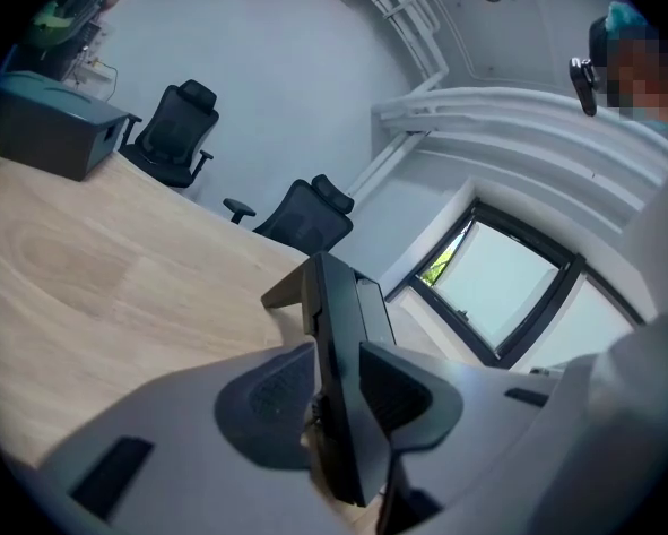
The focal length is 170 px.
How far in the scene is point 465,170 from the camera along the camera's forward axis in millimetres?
980

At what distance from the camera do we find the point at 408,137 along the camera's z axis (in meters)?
1.24

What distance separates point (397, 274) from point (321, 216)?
0.68 m

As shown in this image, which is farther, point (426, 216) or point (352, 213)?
point (352, 213)

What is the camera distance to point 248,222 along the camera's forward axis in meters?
1.56

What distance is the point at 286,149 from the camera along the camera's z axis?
1.31 metres

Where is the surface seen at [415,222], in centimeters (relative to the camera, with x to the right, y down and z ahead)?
(58.8, -32.5, 113.8)

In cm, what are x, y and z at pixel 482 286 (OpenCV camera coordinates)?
(115.4, 16.1, 108.3)

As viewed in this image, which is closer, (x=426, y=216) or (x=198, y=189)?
(x=426, y=216)

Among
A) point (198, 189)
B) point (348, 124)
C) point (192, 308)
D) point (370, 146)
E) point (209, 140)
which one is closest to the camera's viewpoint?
point (192, 308)

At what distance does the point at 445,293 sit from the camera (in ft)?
4.36

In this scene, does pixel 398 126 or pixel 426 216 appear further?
pixel 398 126

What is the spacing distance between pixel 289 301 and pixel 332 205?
106.9 centimetres

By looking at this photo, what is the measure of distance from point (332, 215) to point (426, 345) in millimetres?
924

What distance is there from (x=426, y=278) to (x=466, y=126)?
1.23 meters

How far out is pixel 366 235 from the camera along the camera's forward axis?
1.43 metres

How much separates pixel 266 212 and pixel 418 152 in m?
1.64

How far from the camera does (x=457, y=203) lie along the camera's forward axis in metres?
1.02

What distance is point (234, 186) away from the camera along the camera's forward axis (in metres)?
1.32

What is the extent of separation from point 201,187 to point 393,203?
5.589 ft

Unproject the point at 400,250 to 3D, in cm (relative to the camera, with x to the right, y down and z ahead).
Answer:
(46.4, -11.6, 113.6)

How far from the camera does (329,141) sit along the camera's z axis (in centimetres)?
140.5

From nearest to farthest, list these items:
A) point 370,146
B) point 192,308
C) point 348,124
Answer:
point 192,308 → point 348,124 → point 370,146
